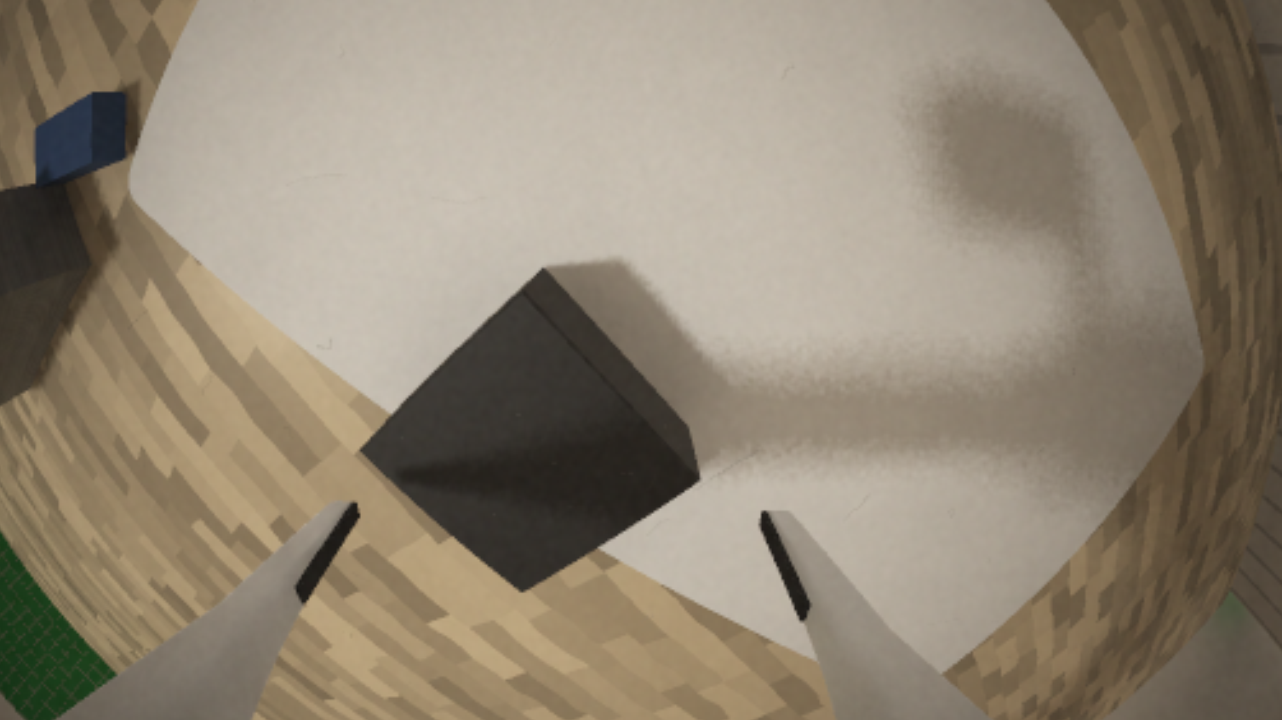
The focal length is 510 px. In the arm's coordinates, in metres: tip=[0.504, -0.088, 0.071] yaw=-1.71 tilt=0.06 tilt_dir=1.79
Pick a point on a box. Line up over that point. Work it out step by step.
Box: at (535, 440)
Spot straight below the gripper: (560, 488)
Offset right in the picture ≈ -0.006 m
Offset up in the picture ≈ 0.014 m
Picture right, in the arm's axes = (cos(yaw), sin(yaw)) = (cos(-1.71), sin(-1.71)) = (-0.139, -0.990)
Picture up, in the arm's axes = (-sin(yaw), cos(yaw)) = (0.990, -0.139)
Move = offset right × picture right + offset up × picture up = -0.006 × (-0.139, -0.990) + 0.014 × (0.990, -0.139) = (0.015, 0.004) m
Goal = tip + move = (0.504, -0.088) + (0.015, 0.004) = (0.519, -0.084) m
Length of the move = √(0.015² + 0.004²) = 0.016 m
Lined up before moving (within 0.02 m)? 0.016 < 0.02, so yes
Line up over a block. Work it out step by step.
Block: at (88, 144)
Spot straight below the gripper: (560, 488)
Offset right in the picture ≈ -0.194 m
Offset up in the picture ≈ 0.118 m
Picture right, in the arm's axes = (cos(yaw), sin(yaw)) = (cos(-1.71), sin(-1.71)) = (-0.139, -0.990)
Picture up, in the arm's axes = (-sin(yaw), cos(yaw)) = (0.990, -0.139)
Move = offset right × picture right + offset up × picture up = -0.194 × (-0.139, -0.990) + 0.118 × (0.990, -0.139) = (0.144, 0.176) m
Goal = tip + move = (0.504, -0.088) + (0.144, 0.176) = (0.648, 0.088) m
Length of the move = √(0.144² + 0.176²) = 0.227 m
Lined up before moving (within 0.02 m)? 0.227 ≥ 0.02, so no
